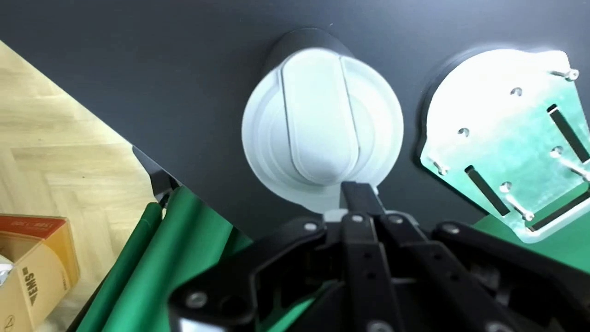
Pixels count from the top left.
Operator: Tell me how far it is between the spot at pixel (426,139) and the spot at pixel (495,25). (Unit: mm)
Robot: 144 mm
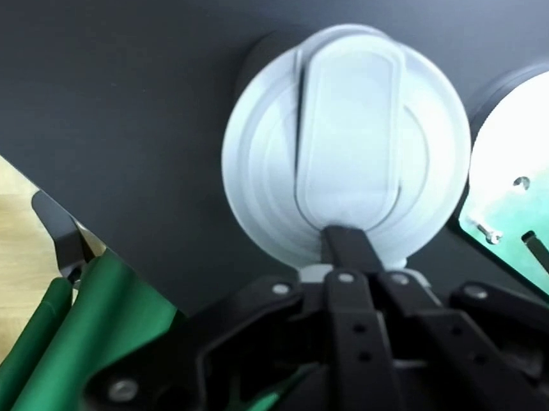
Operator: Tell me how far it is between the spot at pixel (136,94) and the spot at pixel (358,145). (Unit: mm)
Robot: 273 mm
